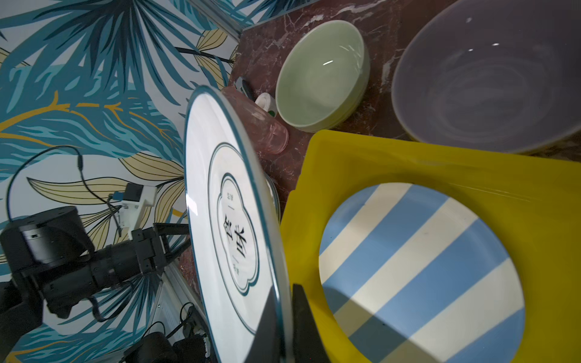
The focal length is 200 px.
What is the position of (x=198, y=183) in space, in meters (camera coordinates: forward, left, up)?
(0.193, 0.082, -0.006)

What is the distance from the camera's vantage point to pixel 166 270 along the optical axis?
2.207ft

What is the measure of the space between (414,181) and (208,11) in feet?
2.27

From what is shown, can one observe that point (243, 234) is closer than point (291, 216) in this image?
Yes

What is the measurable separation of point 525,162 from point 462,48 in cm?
16.8

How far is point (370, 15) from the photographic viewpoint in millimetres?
345

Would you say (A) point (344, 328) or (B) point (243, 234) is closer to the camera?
(B) point (243, 234)

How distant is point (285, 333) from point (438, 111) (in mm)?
298

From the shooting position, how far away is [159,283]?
0.69 m

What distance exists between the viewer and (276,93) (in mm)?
358

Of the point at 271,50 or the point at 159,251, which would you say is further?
the point at 271,50

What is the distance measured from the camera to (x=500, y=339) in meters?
0.18

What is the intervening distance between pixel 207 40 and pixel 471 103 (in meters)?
0.68

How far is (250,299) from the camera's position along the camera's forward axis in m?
0.14

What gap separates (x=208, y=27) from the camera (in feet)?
2.04

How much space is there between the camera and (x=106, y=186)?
1.740 feet

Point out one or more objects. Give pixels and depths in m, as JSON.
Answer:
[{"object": "small tape roll", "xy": [267, 102], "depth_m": 0.440}]

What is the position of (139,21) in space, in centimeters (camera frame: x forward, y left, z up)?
(50.7, 36.1, 36.3)
